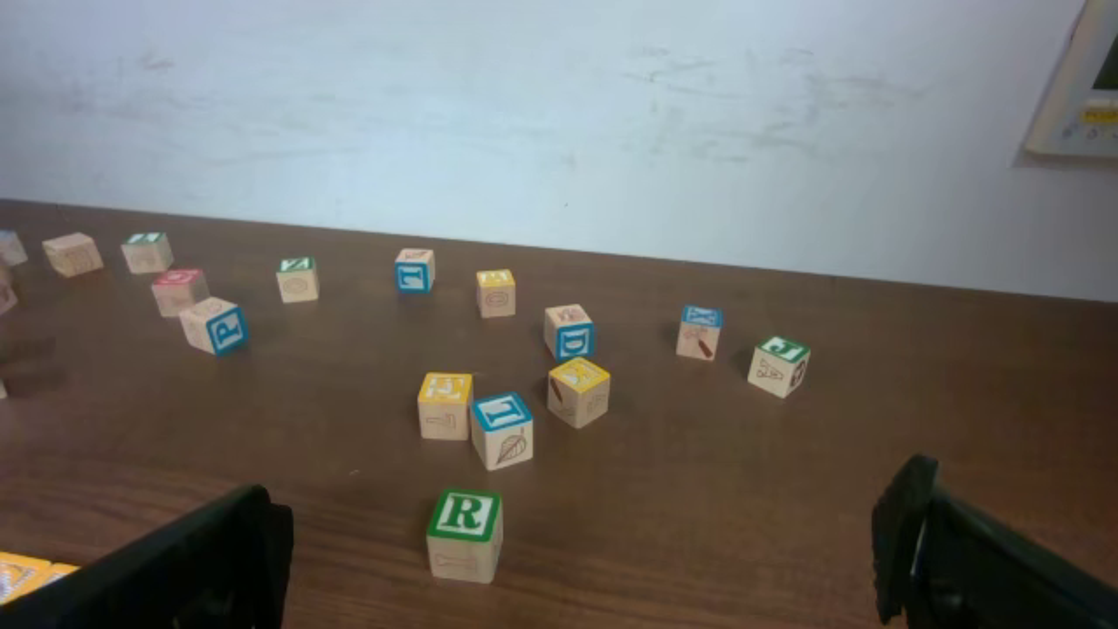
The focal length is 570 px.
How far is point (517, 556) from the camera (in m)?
0.287
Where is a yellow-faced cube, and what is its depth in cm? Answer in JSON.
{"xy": [577, 378], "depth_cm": 37.1}
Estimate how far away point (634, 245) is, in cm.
61.9
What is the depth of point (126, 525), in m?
0.295
